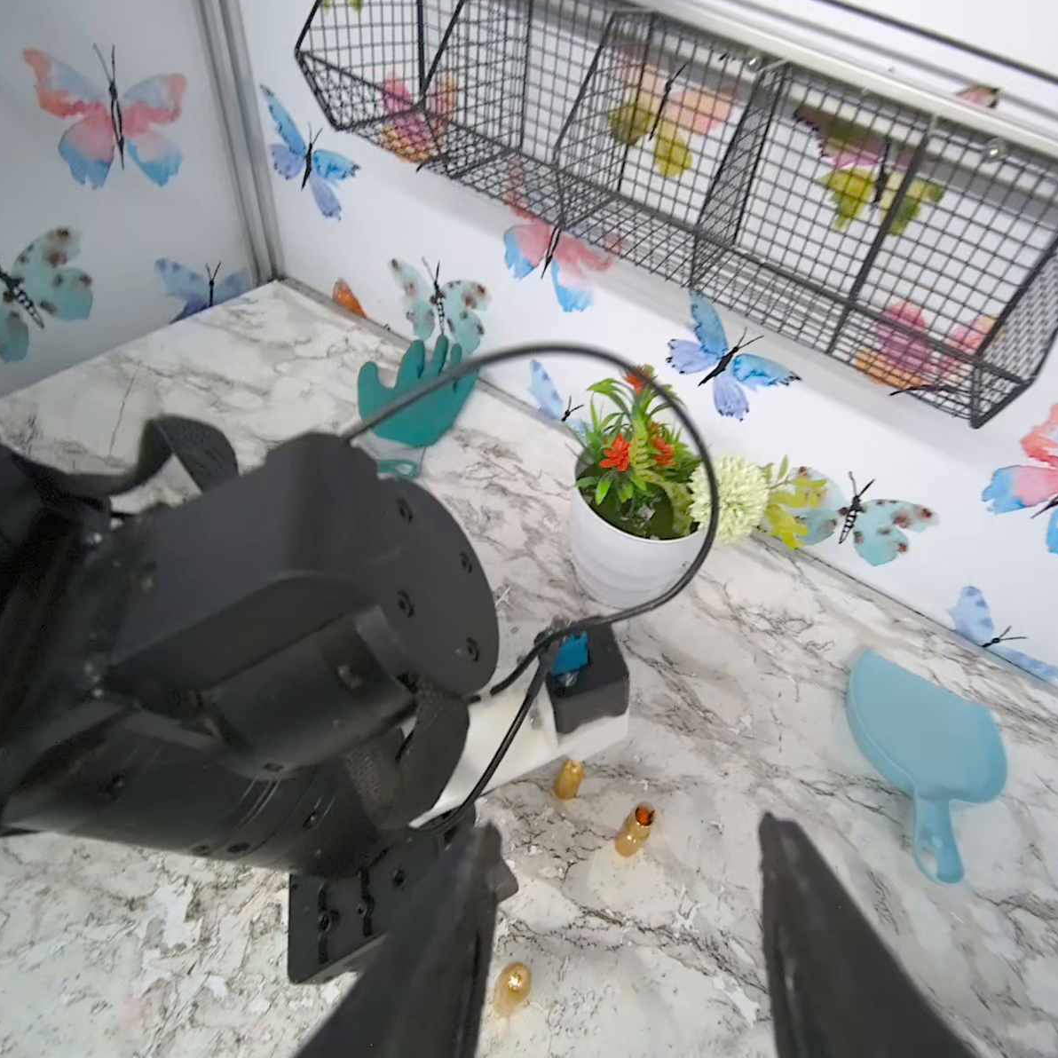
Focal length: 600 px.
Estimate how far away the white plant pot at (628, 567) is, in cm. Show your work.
True size ≈ 9.8 cm
Edges: (571, 540), (679, 576)
Apparent size = √((679 − 571)² + (576 − 540)²) = 114 px
Depth = focal length × true size ÷ apparent size = 600 × 9.8 ÷ 114 = 51.6 cm
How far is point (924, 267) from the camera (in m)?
0.469
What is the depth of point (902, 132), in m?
0.429
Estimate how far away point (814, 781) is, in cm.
49.7
